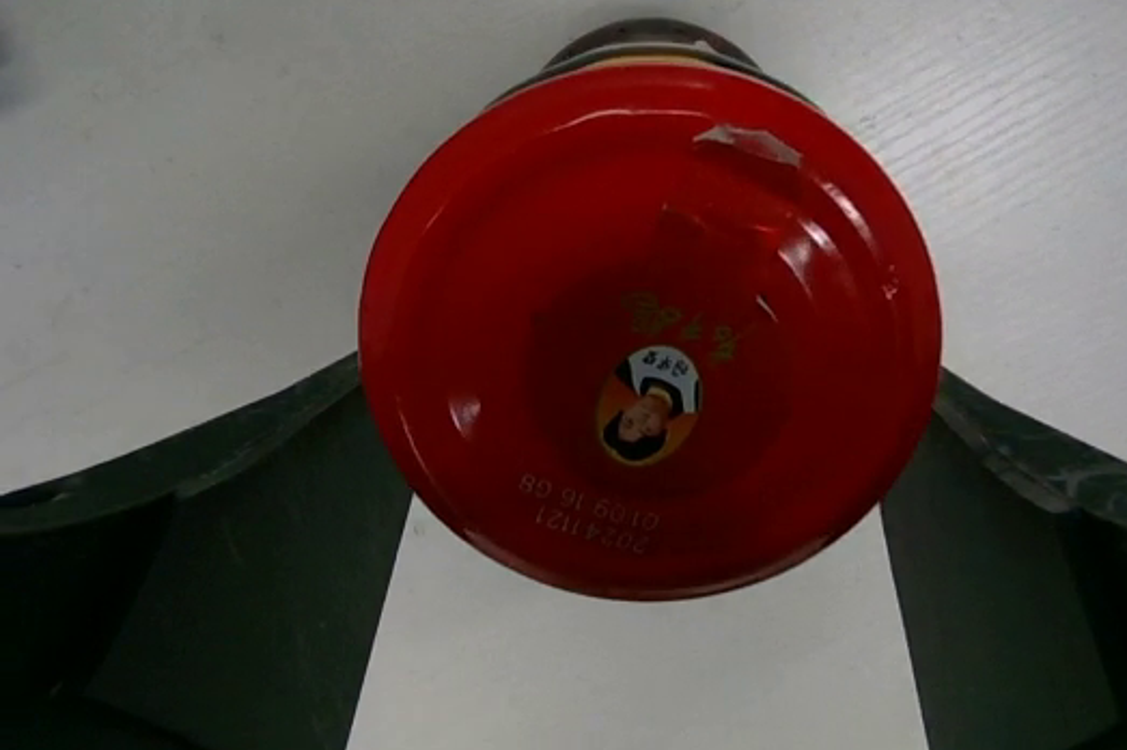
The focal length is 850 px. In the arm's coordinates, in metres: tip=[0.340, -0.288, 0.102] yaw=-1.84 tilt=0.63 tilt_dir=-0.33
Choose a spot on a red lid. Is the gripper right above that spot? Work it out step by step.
Red lid: at (649, 313)
Going straight down, the gripper lands at: (643, 351)
Offset right in the picture: about 0.001 m
Offset up in the picture: about 0.025 m
Picture right, in the arm's axes = (cos(yaw), sin(yaw)) = (cos(-1.84), sin(-1.84)) = (-0.266, -0.964)
Picture up, in the arm's axes = (-sin(yaw), cos(yaw)) = (0.964, -0.266)
Move = offset right * picture right + offset up * picture up = 0.001 * (-0.266, -0.964) + 0.025 * (0.964, -0.266) = (0.024, -0.008) m
Goal = tip + move = (0.340, -0.288) + (0.024, -0.008) = (0.364, -0.296) m
Distance to move = sqrt(0.024^2 + (-0.008)^2) = 0.025 m
Lined up (within 0.02 m)? 0.025 >= 0.02, so no
